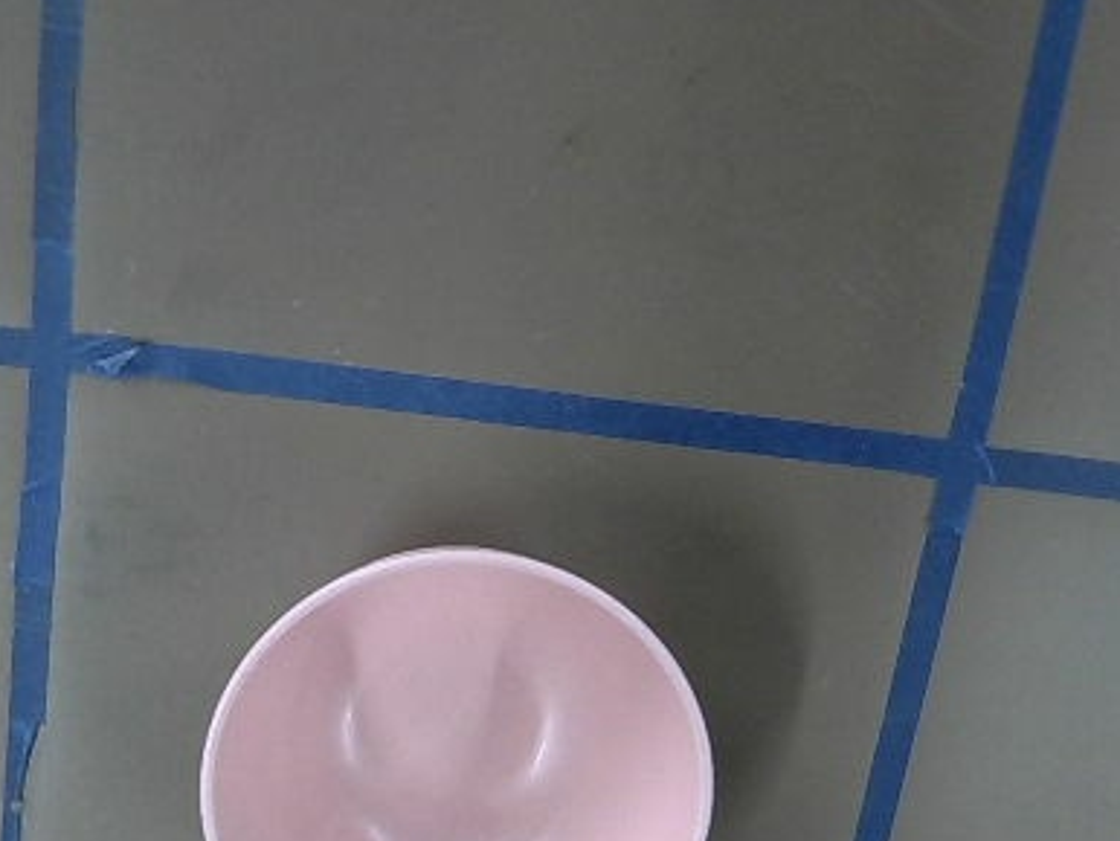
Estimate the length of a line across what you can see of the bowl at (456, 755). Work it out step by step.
True size ≈ 11.8 cm
Edge pixels: (201, 787), (712, 787)
Apparent size = 712 − 201 = 511 px
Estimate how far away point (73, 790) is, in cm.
37.1
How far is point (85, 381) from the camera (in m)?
0.340
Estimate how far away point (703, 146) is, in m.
0.325
